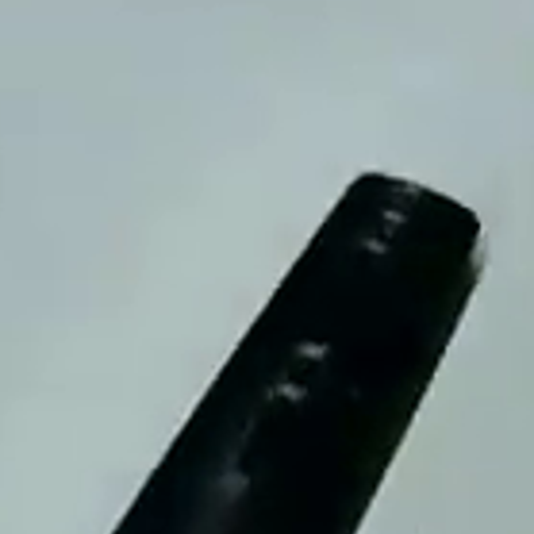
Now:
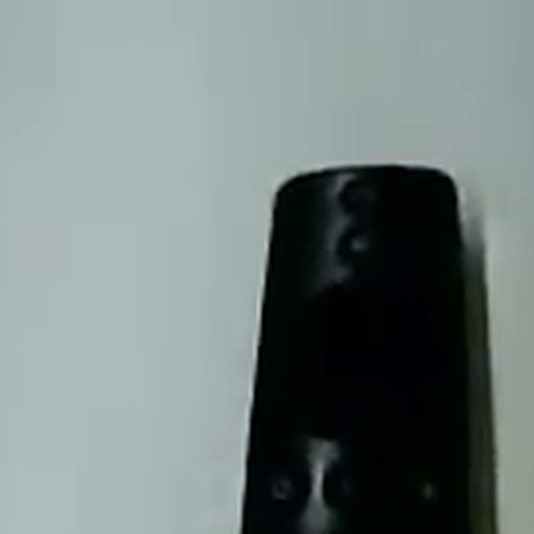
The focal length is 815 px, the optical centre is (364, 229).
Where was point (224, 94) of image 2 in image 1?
out of view
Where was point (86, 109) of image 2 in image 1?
out of view
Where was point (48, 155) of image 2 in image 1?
out of view
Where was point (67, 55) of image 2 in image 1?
out of view
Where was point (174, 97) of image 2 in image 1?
out of view
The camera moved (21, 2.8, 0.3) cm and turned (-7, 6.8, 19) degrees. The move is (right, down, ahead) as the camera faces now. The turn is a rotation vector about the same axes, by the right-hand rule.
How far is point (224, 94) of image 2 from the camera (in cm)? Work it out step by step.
In image 1: out of view, so can't triangulate
Estimated depth: about 20.3 cm
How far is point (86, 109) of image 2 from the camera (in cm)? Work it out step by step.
In image 1: out of view, so can't triangulate
Estimated depth: about 20.1 cm
